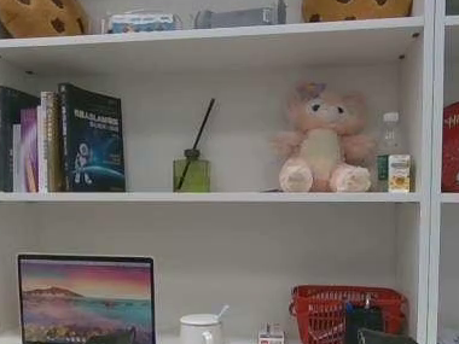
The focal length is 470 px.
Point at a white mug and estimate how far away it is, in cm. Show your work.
Pixel: (201, 343)
Endpoints: (180, 338), (224, 339)
Span in pixels = √((224 - 180)² + (339 - 338)²) = 44 px
True span ≈ 8.3 cm
Depth = focal length · true span / span in pixels = 470 · 8.3 / 44 = 88.7 cm
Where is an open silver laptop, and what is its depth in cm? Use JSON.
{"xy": [87, 302], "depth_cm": 97.5}
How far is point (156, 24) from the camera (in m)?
1.066
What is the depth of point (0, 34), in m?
1.129
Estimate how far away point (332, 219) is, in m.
1.204
